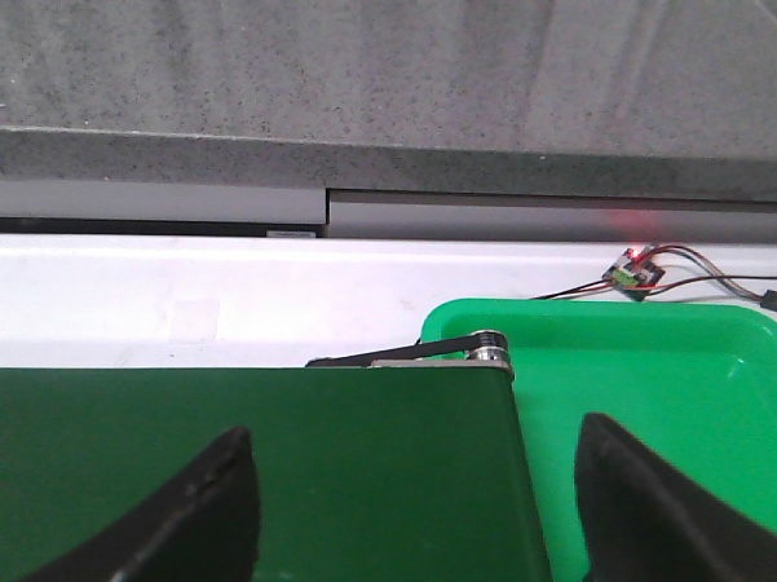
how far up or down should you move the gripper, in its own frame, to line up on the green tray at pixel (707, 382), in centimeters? Go 14 centimeters down.
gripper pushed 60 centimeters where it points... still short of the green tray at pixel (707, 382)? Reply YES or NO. NO
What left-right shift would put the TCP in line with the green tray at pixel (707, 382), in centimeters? Should be 20 centimeters to the right.
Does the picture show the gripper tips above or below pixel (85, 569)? The gripper tips appear above pixel (85, 569) in the picture.
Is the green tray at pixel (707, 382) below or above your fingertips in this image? The green tray at pixel (707, 382) appears above the fingertips in the image.
